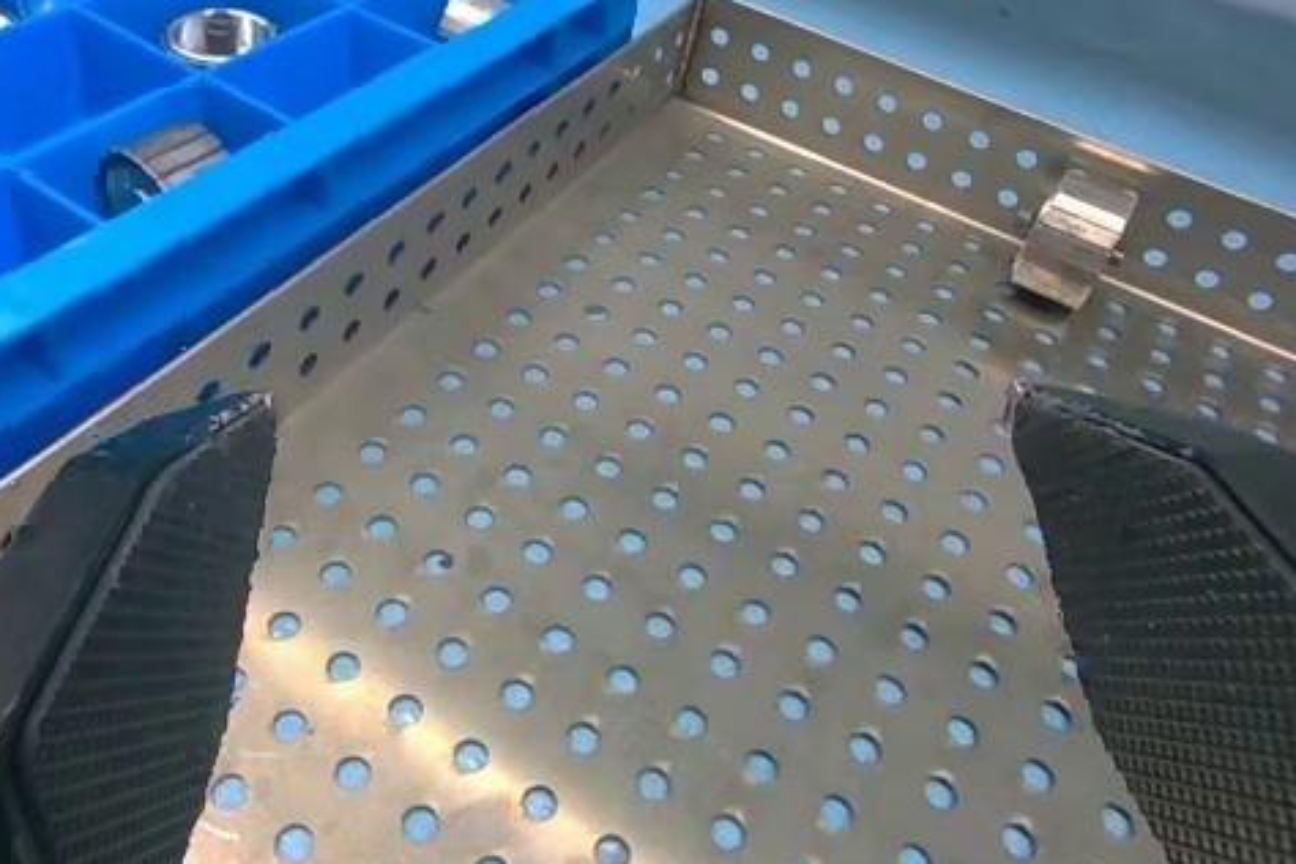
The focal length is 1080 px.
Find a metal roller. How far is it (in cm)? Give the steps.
Pixel: (168, 157)
Edges: (100, 190), (213, 134)
Size in pixels = sqrt((213 - 100)^2 + (190 - 134)^2) = 126 px
True size: about 3.2 cm
Distance from the camera = focal length * true size / size in pixels = 1080 * 3.2 / 126 = 27.4 cm
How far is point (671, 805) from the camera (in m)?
0.201
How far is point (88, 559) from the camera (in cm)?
6.7
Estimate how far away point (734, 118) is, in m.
0.379
